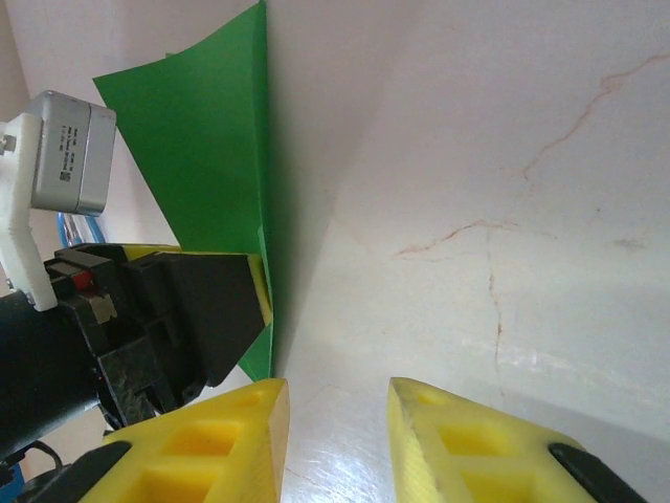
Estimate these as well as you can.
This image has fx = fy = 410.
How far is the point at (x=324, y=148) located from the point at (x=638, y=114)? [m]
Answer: 0.109 m.
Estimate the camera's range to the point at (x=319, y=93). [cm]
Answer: 16.8 cm.
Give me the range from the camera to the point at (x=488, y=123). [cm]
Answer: 12.1 cm.
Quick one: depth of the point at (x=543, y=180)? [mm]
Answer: 114 mm.
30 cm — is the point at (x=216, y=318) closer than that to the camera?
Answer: Yes.
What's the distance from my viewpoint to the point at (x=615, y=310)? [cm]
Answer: 10.8 cm.
